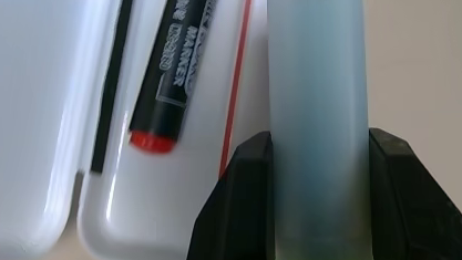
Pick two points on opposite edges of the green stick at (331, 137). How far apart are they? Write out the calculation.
Physical span ≈ 2.5 cm
Edges: (272, 141), (368, 136)
Span in pixels = √((368 - 272)² + (141 - 136)²) = 96 px
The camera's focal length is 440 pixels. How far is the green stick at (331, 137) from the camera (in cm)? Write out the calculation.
Distance = focal length × physical span / span in pixels = 440 × 2.5 / 96 = 11.5 cm
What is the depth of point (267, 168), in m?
0.10
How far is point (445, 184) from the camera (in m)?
0.17
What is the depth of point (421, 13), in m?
0.18
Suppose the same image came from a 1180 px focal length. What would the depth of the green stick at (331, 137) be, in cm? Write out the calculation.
Distance = focal length × physical span / span in pixels = 1180 × 2.5 / 96 = 30.7 cm
